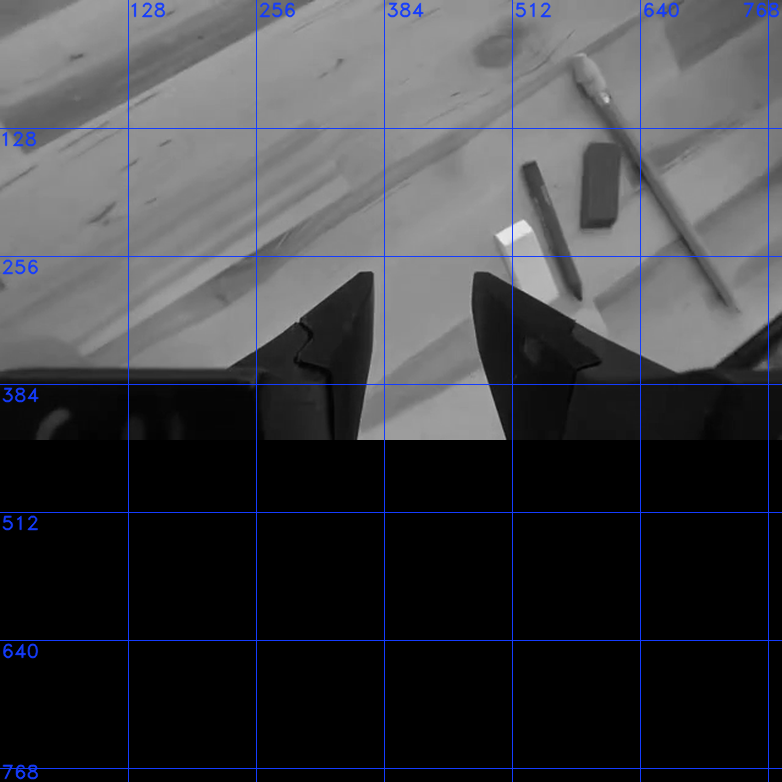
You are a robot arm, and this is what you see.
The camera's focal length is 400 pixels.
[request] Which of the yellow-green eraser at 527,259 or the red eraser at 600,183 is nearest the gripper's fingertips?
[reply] the yellow-green eraser
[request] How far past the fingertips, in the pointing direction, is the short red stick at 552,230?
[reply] 11 cm
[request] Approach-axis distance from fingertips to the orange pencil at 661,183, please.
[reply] 13 cm
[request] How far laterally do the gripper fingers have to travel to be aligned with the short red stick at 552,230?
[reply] 8 cm right
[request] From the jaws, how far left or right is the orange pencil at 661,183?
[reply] 15 cm right
